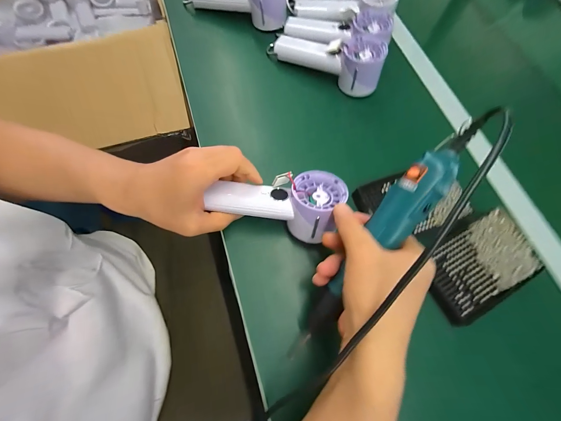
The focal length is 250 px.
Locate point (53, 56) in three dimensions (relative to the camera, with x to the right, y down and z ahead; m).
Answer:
(-0.397, -0.268, 0.434)

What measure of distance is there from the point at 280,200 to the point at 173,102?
40.4cm

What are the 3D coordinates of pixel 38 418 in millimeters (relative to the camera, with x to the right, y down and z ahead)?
(-201, 172, 206)

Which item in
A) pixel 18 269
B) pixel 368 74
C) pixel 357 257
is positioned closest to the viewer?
pixel 357 257

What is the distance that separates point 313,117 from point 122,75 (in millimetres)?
374

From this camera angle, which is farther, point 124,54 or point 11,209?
point 124,54

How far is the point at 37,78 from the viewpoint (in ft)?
1.47

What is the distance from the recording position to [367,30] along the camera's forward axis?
15.49 inches

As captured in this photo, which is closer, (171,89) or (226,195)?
(226,195)

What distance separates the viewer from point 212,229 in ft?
0.93

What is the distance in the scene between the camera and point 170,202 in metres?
0.25

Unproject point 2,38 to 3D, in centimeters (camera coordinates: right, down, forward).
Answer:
(-67.1, -41.4, 60.0)

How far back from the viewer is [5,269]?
233 mm

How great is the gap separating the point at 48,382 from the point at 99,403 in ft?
0.17

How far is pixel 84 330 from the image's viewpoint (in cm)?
28.0

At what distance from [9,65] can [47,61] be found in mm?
56

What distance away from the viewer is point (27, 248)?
0.867 ft

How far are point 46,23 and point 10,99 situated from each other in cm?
36.9

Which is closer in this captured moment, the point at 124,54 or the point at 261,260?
the point at 261,260

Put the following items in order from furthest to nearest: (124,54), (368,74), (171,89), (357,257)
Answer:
(171,89), (124,54), (368,74), (357,257)

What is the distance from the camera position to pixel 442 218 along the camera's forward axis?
32.5 centimetres

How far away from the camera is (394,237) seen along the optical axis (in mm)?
217

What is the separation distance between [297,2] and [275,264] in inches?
18.65
